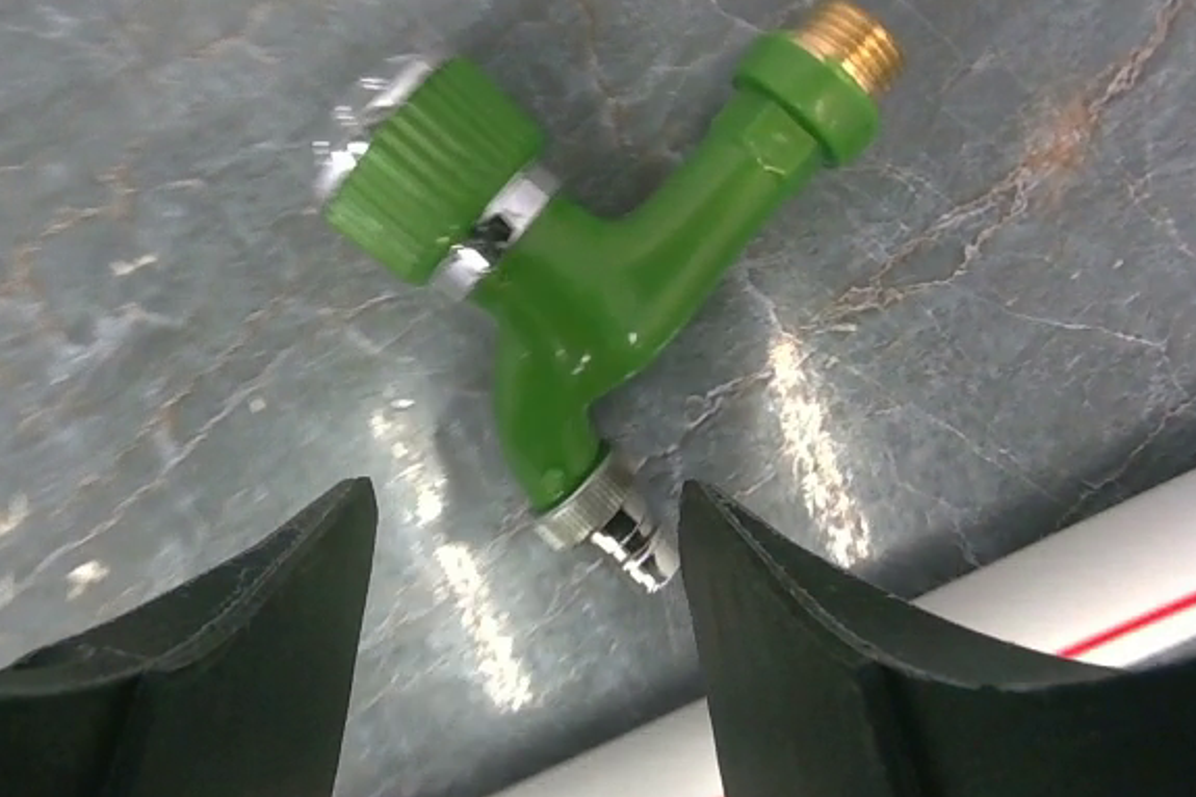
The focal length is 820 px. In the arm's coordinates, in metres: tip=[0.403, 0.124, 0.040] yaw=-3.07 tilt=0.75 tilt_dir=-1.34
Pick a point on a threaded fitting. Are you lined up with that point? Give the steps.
Threaded fitting: pixel (839, 30)
Where the gripper would land, going straight down: (531, 490)
Error right in the picture ≈ 0.053 m
Error up in the picture ≈ 0.081 m
Picture right, in the arm's axes = (cos(yaw), sin(yaw)) = (cos(-3.07), sin(-3.07)) = (-0.997, -0.072)
Picture up, in the arm's axes = (-sin(yaw), cos(yaw)) = (0.072, -0.997)
Move = error right * picture right + error up * picture up = 0.053 * (-0.997, -0.072) + 0.081 * (0.072, -0.997) = (-0.047, -0.085) m
New position = tip + move = (0.403, 0.124) + (-0.047, -0.085) = (0.356, 0.039) m
Distance to move = sqrt((-0.047)^2 + (-0.085)^2) = 0.097 m
Lined up (within 0.02 m)? 0.097 >= 0.02, so no
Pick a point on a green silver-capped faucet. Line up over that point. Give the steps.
Green silver-capped faucet: pixel (431, 180)
Where the gripper would land, going straight down: (531, 490)
Error right in the picture ≈ -0.014 m
Error up in the picture ≈ 0.056 m
Picture right, in the arm's axes = (cos(yaw), sin(yaw)) = (cos(-3.07), sin(-3.07)) = (-0.997, -0.072)
Picture up, in the arm's axes = (-sin(yaw), cos(yaw)) = (0.072, -0.997)
Move = error right * picture right + error up * picture up = -0.014 * (-0.997, -0.072) + 0.056 * (0.072, -0.997) = (0.018, -0.055) m
New position = tip + move = (0.403, 0.124) + (0.018, -0.055) = (0.421, 0.069) m
Distance to move = sqrt(0.018^2 + (-0.055)^2) = 0.058 m
Lined up already (within 0.02 m)? 0.058 >= 0.02, so no
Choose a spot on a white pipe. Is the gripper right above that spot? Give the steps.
White pipe: pixel (1111, 589)
Where the gripper would land, going straight down: (531, 490)
Error right in the picture ≈ 0.105 m
Error up in the picture ≈ -0.016 m
Picture right, in the arm's axes = (cos(yaw), sin(yaw)) = (cos(-3.07), sin(-3.07)) = (-0.997, -0.072)
Picture up, in the arm's axes = (-sin(yaw), cos(yaw)) = (0.072, -0.997)
Move = error right * picture right + error up * picture up = 0.105 * (-0.997, -0.072) + (-0.016) * (0.072, -0.997) = (-0.106, 0.008) m
New position = tip + move = (0.403, 0.124) + (-0.106, 0.008) = (0.297, 0.132) m
Distance to move = sqrt((-0.106)^2 + 0.008^2) = 0.106 m
Lined up (within 0.02 m)? 0.106 >= 0.02, so no
